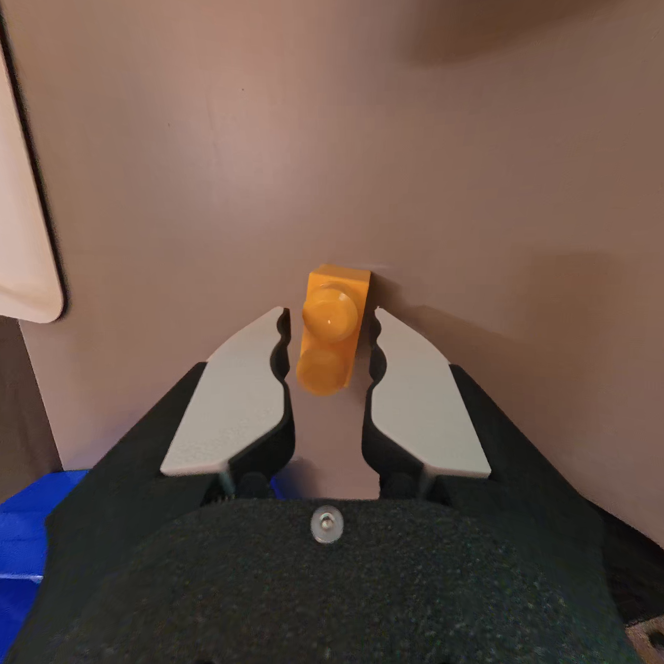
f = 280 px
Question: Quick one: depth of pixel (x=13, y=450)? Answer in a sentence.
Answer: The range from the camera to pixel (x=13, y=450) is 303 mm.

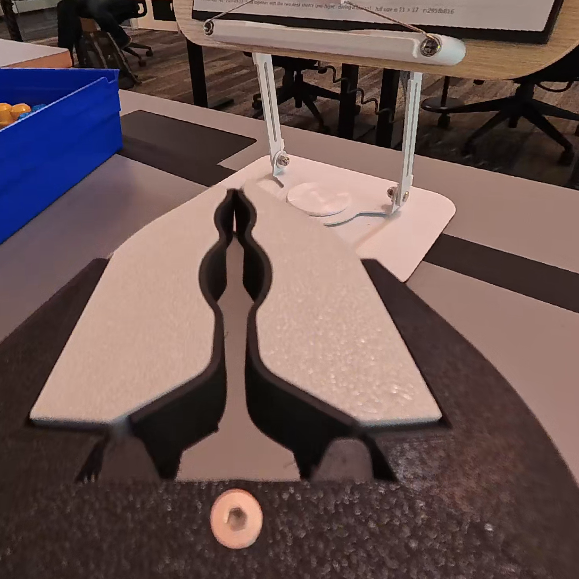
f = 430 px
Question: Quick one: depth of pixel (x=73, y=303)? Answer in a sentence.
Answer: The range from the camera to pixel (x=73, y=303) is 81 mm.

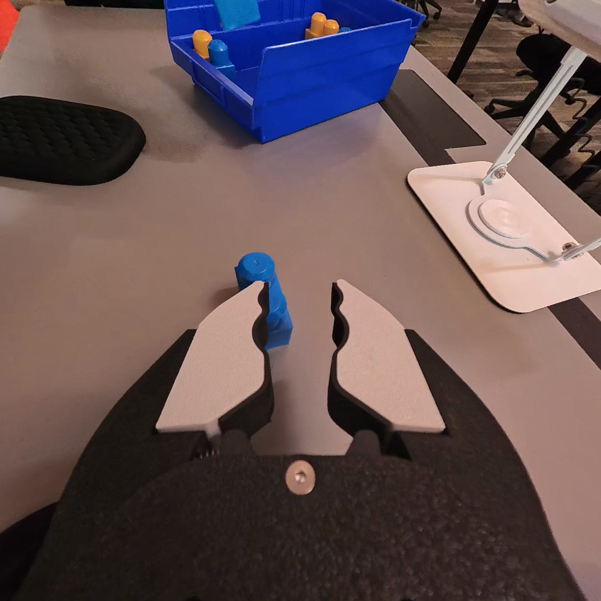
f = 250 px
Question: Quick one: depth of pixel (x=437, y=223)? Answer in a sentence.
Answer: The range from the camera to pixel (x=437, y=223) is 303 mm.

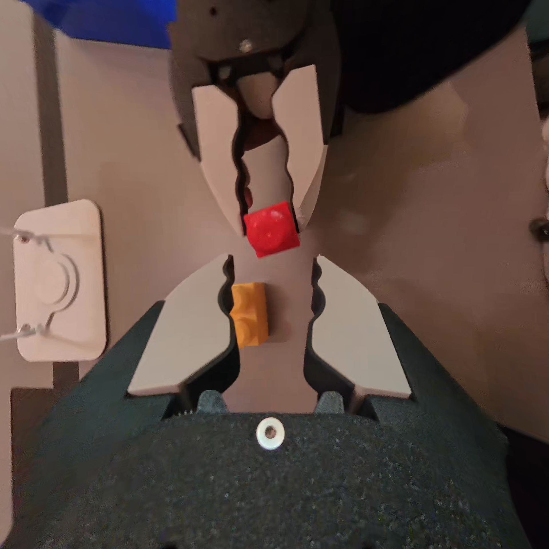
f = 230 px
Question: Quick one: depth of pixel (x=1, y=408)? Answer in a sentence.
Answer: The range from the camera to pixel (x=1, y=408) is 359 mm.

